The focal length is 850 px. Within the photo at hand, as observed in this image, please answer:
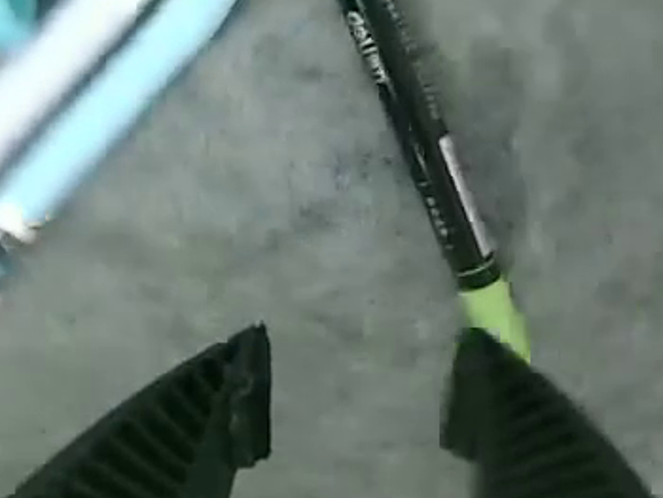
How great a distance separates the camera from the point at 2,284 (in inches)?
7.41

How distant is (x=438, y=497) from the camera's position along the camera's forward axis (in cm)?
21.6

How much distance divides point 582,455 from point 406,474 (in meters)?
0.116

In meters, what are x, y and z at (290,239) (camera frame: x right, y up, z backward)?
(-0.009, 0.002, -0.191)

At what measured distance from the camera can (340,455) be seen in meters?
0.210

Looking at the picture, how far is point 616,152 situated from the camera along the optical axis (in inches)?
7.51

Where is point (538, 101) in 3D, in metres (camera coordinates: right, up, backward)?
(0.045, 0.032, -0.186)

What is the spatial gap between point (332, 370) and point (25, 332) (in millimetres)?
70

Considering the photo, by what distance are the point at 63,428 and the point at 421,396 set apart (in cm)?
8.4

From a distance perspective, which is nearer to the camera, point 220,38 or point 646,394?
point 220,38

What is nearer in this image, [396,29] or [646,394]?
[396,29]

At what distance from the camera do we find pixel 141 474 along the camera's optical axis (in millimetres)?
99

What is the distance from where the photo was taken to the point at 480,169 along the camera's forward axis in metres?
0.189

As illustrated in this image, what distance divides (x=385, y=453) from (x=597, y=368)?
0.056 m

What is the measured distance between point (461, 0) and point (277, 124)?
0.047 m

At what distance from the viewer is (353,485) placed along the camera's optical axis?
0.213 meters

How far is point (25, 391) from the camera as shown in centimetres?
19.7

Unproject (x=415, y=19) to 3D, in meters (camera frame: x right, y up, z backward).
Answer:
(0.018, 0.048, -0.178)

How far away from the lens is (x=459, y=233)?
183 millimetres
